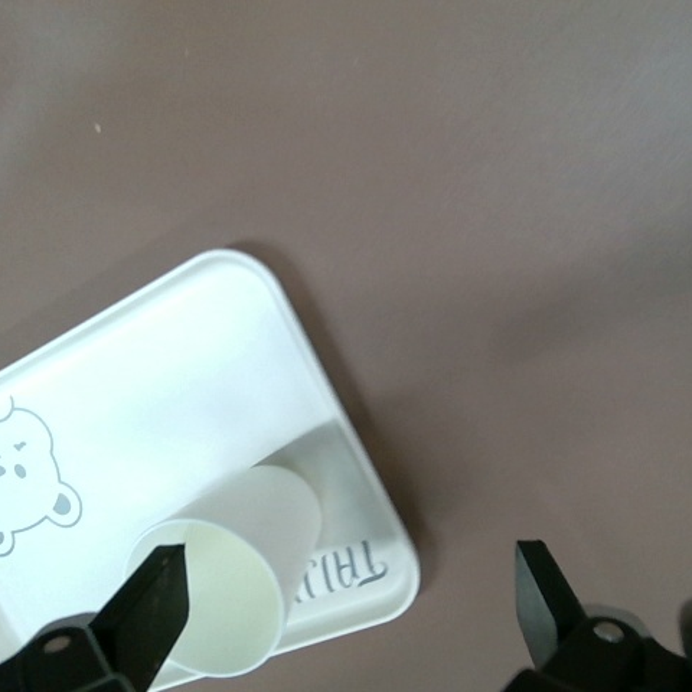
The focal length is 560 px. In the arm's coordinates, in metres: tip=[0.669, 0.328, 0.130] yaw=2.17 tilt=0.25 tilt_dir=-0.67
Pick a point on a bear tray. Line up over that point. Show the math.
Bear tray: pixel (142, 418)
Spot straight below the gripper: (424, 418)
Gap right in the picture ≈ -0.160 m
Gap up in the picture ≈ -0.007 m
Picture right, in the arm's axes = (cos(yaw), sin(yaw)) = (cos(2.17), sin(2.17)) = (-0.564, 0.826)
Picture up, in the arm's axes = (-sin(yaw), cos(yaw)) = (-0.826, -0.564)
Move = gap right × picture right + gap up × picture up = -0.160 × (-0.564, 0.826) + (-0.007) × (-0.826, -0.564) = (0.096, -0.128) m
New position = tip + move = (0.669, 0.328) + (0.096, -0.128) = (0.765, 0.200) m
Length of the move = √(0.096² + (-0.128)²) = 0.160 m
Lined up before moving (within 0.02 m)? 0.160 ≥ 0.02, so no
